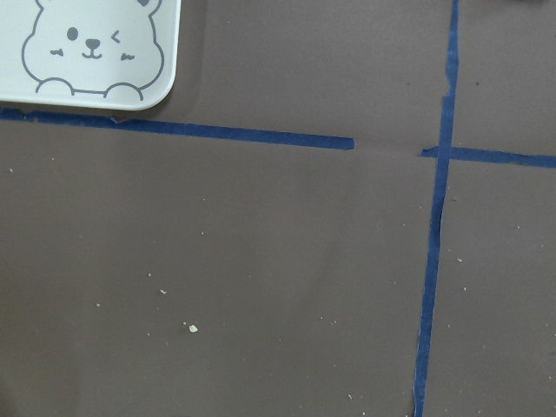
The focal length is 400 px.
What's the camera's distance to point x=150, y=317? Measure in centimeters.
Approx. 32.9 centimeters

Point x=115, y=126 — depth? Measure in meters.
Approx. 0.328 meters

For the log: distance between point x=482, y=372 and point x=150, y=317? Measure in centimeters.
Approx. 27.3 centimeters

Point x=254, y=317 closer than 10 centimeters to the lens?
No

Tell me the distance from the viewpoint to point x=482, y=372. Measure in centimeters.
Approx. 32.4 centimeters

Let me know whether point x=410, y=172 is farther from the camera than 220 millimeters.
Yes

